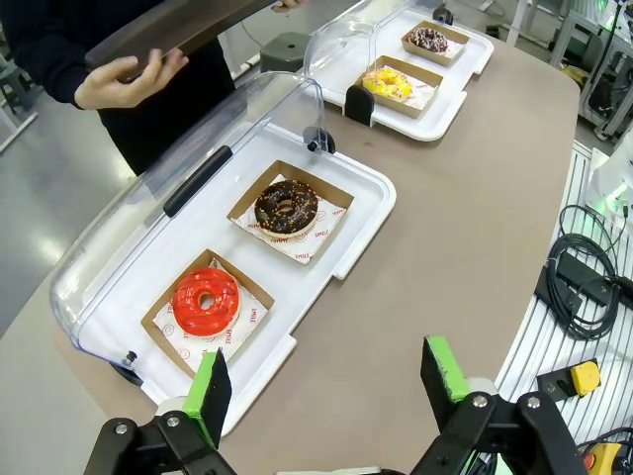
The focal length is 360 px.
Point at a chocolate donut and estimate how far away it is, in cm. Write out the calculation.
Location: (287, 207)
Edges: (255, 208), (317, 208)
Size in the image = 317 - 255 = 62 px
True size: about 9.1 cm
Depth = focal length * true size / size in the image = 360 * 9.1 / 62 = 52.8 cm
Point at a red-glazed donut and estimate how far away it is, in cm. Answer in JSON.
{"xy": [201, 322], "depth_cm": 43.6}
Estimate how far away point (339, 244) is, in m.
0.505
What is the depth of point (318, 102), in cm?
46.6
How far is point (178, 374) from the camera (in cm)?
43.0
